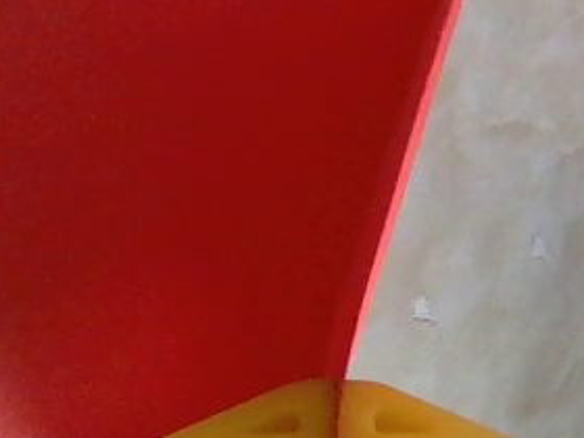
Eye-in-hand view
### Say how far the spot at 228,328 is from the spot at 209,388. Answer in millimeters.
10 mm

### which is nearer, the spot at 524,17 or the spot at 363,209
the spot at 363,209

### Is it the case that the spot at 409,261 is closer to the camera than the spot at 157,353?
nope

